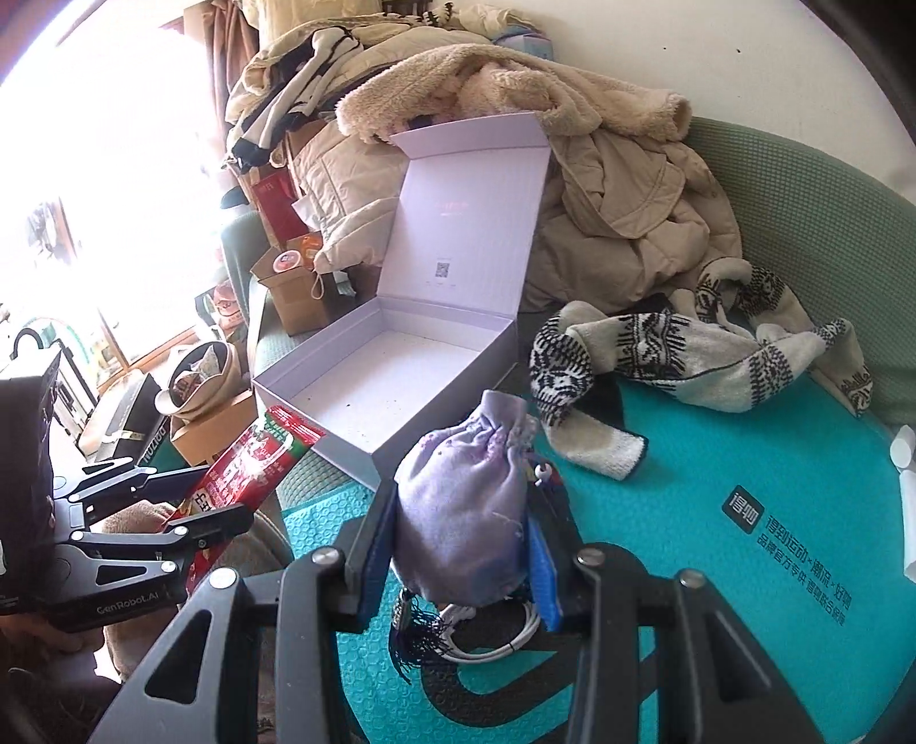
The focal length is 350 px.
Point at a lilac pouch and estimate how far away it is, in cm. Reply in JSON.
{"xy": [459, 535], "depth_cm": 9.7}
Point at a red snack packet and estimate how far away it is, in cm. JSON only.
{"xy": [275, 443], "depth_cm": 19.4}
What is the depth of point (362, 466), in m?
0.28
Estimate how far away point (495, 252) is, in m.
0.39
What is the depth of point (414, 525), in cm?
10.3
